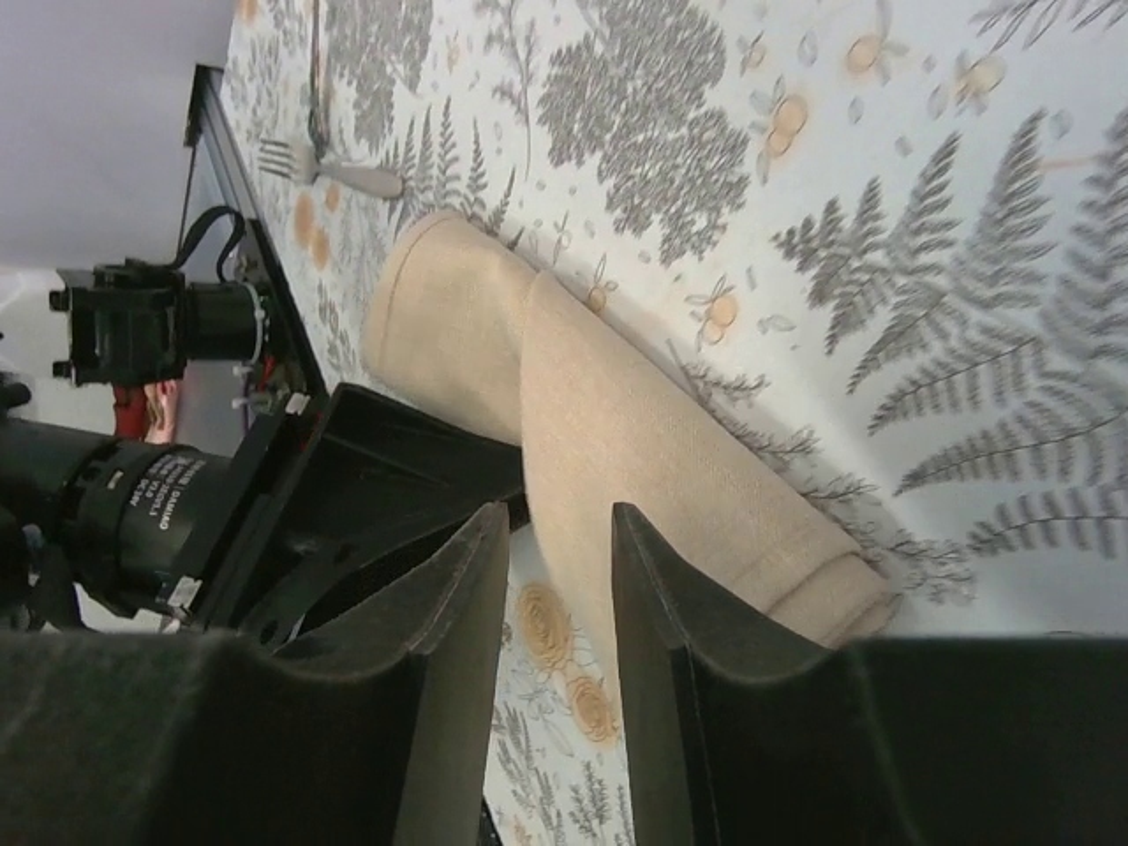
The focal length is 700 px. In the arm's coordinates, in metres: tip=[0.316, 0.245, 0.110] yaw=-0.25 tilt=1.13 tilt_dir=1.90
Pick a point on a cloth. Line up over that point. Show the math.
Cloth: pixel (476, 335)
Spot straight below the gripper: (744, 496)
Offset right in the image: about -0.127 m
Offset up in the image: about 0.055 m
Image right, in the arm's axes = (cos(yaw), sin(yaw)) = (cos(-0.25), sin(-0.25)) = (0.969, -0.247)
Image up, in the arm's axes = (-sin(yaw), cos(yaw)) = (0.247, 0.969)
Move = offset right * image right + offset up * image up = -0.127 * (0.969, -0.247) + 0.055 * (0.247, 0.969) = (-0.109, 0.085) m
New position = tip + move = (0.316, 0.245) + (-0.109, 0.085) = (0.207, 0.330) m
Distance to move = sqrt((-0.109)^2 + 0.085^2) = 0.138 m
Lined up before moving (within 0.02 m)? 0.138 >= 0.02, so no
